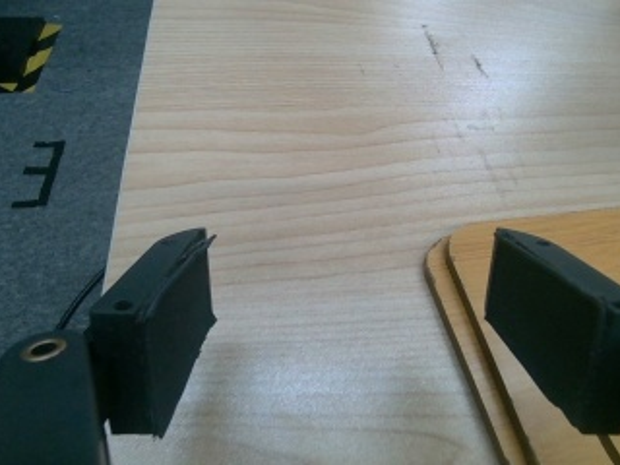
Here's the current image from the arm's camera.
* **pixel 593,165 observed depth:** 18 cm.
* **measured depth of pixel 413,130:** 19 cm.
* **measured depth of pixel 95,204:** 91 cm.
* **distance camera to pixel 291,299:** 13 cm.
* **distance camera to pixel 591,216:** 15 cm.
